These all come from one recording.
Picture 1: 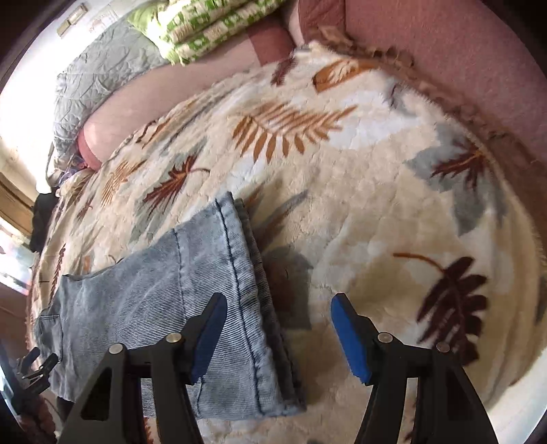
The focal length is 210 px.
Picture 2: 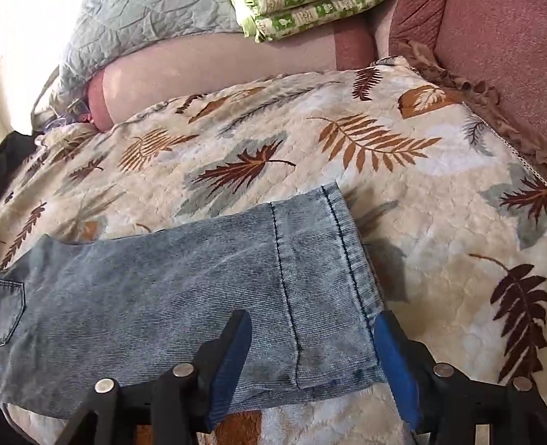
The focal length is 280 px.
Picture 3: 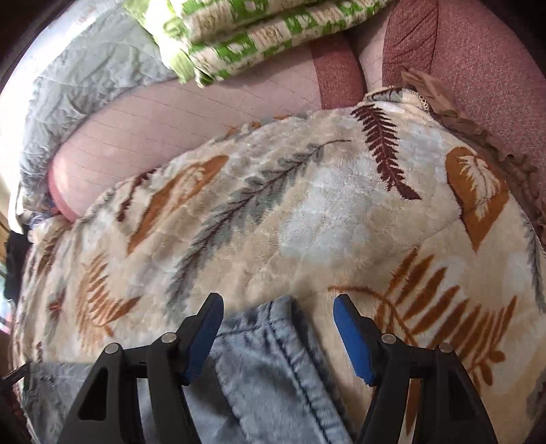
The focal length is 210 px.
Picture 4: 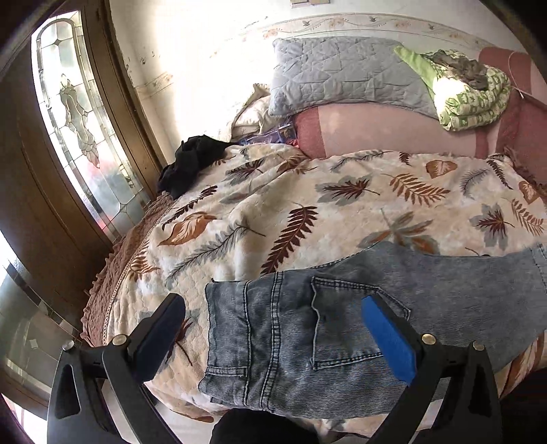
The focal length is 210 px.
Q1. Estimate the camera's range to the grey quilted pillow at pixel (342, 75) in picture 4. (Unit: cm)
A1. 50.3

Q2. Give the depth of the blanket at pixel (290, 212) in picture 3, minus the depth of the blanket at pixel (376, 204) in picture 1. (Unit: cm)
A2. 3.6

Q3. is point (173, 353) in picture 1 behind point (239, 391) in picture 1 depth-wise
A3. No.

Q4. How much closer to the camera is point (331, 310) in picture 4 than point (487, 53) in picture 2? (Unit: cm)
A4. 11.3

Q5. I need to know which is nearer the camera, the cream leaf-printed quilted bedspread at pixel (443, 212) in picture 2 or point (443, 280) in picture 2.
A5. point (443, 280) in picture 2

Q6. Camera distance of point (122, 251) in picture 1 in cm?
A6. 23.6

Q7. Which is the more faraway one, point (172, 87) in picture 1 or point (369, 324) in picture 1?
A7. point (172, 87) in picture 1

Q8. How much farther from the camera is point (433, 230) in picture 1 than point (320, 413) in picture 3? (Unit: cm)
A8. 3.0

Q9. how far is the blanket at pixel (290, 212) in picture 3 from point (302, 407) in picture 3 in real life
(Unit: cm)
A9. 15.5

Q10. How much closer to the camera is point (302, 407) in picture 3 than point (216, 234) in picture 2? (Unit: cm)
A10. 15.3

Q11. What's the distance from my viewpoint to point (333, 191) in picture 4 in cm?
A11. 48.4

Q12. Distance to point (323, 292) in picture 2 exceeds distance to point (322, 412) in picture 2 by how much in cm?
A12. 4.3

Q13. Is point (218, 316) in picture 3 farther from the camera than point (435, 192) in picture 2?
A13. No.

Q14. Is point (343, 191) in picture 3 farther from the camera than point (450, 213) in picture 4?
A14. No.

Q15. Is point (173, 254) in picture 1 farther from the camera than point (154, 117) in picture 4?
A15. No.

